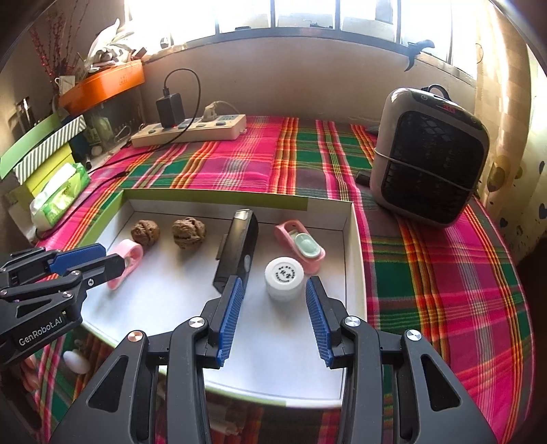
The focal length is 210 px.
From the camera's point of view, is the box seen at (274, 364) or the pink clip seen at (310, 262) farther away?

pink clip

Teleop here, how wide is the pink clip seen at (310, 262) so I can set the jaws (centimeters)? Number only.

1.9

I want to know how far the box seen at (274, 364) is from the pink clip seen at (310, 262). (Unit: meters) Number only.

0.074

